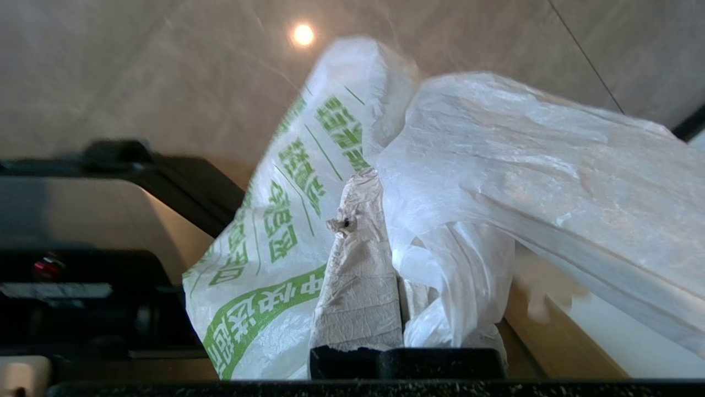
The estimated depth of pixel <97, 39> from the camera is 57.8 cm.
The straight-line distance between pixel <554, 37> and pixel <265, 18> is 52.3 cm.
From the viewpoint of this photo, pixel <554, 37> is 65.0 cm away.
The camera depth at pixel <265, 18> is 59.2 cm.
The camera depth at pixel <350, 28> is 60.9 cm.
